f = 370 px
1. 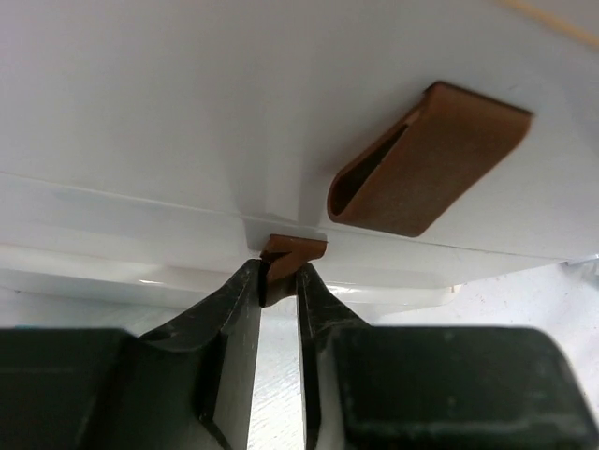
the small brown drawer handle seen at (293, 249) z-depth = 13 centimeters
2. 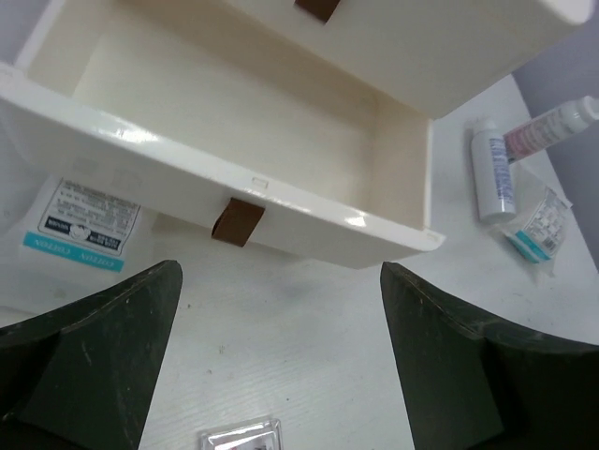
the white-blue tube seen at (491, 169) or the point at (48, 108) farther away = the white-blue tube seen at (491, 169)
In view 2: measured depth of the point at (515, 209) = 48 centimeters
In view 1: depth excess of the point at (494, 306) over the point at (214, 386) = 26 centimeters
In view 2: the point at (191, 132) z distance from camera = 26 centimeters
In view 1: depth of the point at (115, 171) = 9 centimeters
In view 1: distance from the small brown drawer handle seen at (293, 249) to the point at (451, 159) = 7 centimeters
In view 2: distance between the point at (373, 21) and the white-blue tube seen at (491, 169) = 37 centimeters
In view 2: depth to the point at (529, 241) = 50 centimeters
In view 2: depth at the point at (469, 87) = 24 centimeters
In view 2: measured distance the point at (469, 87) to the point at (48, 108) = 24 centimeters
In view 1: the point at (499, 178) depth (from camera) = 8 centimeters
